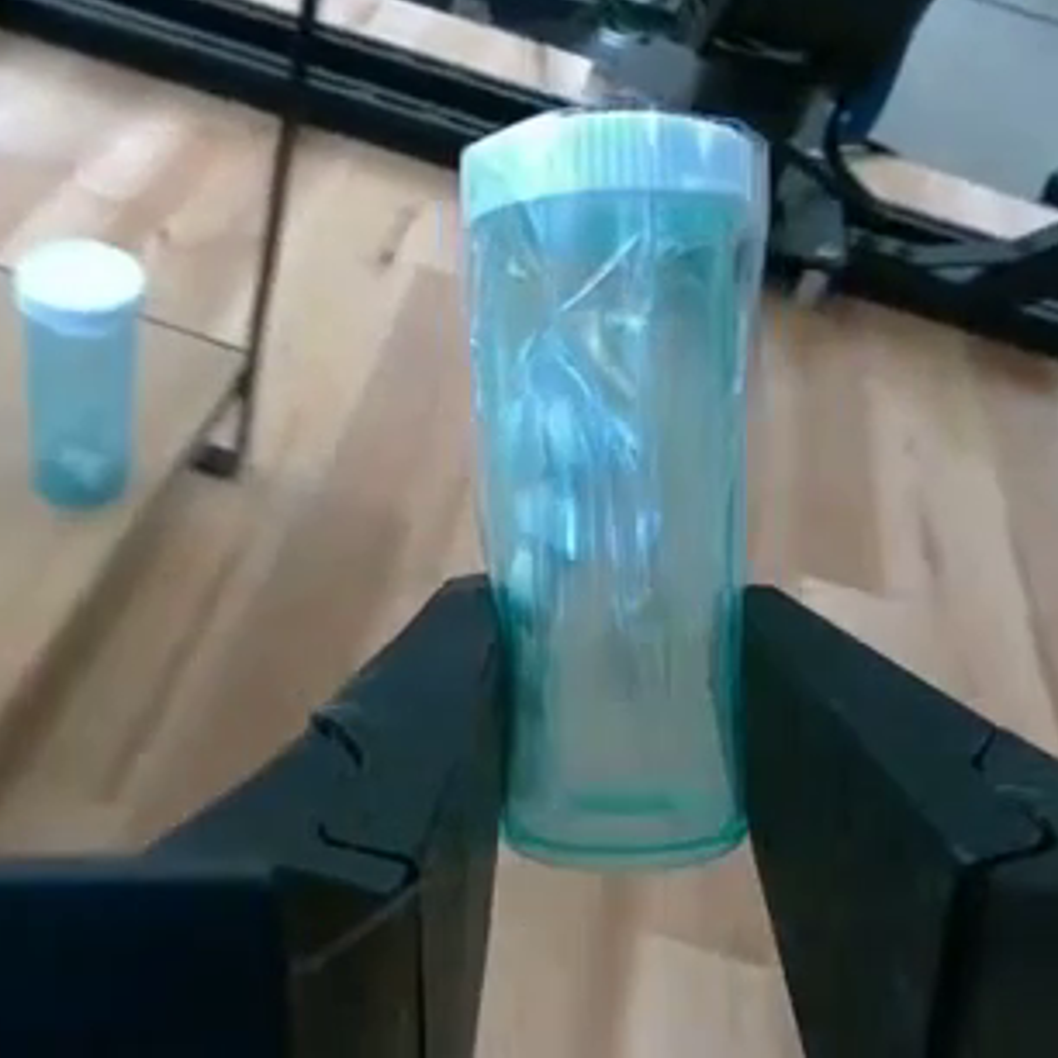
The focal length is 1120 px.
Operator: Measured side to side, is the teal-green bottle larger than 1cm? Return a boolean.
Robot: true
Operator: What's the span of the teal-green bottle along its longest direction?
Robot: about 6.4cm
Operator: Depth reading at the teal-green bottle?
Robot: about 9.6cm
